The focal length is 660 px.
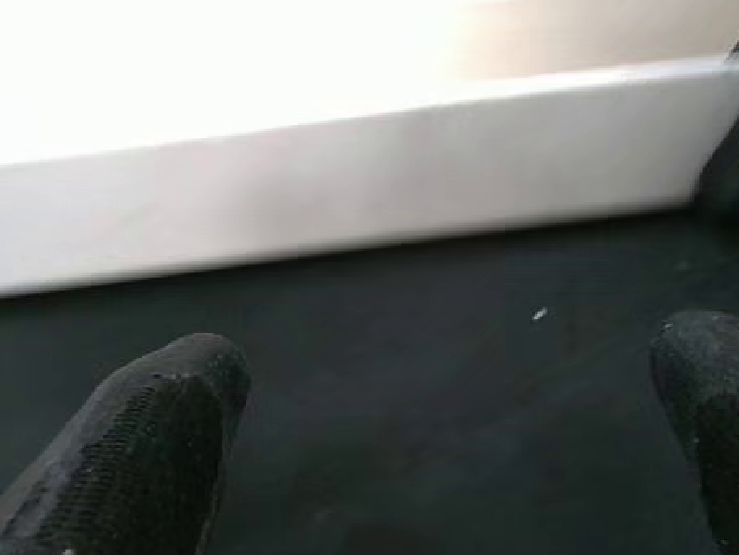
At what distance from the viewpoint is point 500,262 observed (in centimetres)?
17.2

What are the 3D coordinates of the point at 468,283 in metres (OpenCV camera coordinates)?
(0.025, 0.002, 0.169)

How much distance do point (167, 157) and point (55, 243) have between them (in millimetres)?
44

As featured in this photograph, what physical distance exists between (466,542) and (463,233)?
7.9 centimetres

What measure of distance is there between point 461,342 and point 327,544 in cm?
5.5

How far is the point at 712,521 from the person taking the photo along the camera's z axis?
7.8cm

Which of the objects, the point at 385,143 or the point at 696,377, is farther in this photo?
the point at 385,143

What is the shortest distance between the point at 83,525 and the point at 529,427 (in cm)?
10.1

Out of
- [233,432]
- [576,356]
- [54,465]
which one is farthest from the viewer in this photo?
[576,356]

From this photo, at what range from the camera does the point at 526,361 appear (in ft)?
0.496

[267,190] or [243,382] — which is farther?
[267,190]

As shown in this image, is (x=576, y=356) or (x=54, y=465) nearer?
(x=54, y=465)

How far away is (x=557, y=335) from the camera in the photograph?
0.510 feet

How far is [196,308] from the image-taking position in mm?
170

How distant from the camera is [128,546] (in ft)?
0.215

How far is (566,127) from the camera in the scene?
0.157 metres

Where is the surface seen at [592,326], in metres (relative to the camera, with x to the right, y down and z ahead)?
(0.054, 0.012, 0.155)

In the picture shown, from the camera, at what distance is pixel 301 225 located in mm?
173

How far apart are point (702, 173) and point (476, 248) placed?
0.061 m

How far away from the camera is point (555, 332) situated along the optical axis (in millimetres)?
156

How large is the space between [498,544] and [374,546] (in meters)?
0.038

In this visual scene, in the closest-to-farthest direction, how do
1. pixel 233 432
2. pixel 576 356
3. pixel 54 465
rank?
1. pixel 54 465
2. pixel 233 432
3. pixel 576 356

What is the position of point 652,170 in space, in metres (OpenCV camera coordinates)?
(0.072, -0.027, 0.165)
